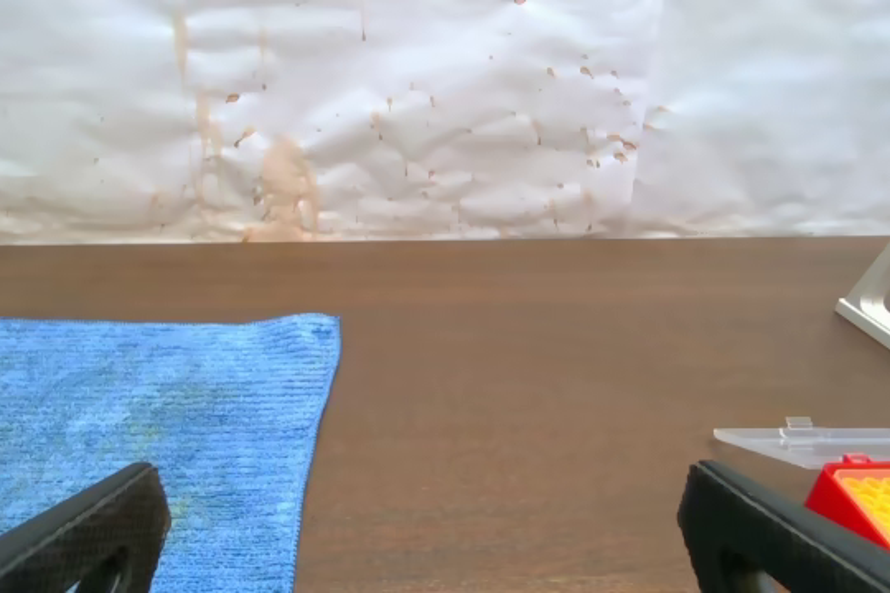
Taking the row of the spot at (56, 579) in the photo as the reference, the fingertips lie above it.
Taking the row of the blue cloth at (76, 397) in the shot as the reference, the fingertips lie below it.
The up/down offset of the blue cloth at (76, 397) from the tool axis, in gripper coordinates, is 0.154 m down.
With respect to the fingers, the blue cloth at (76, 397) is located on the left.
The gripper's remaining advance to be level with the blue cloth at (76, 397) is 0.215 m.
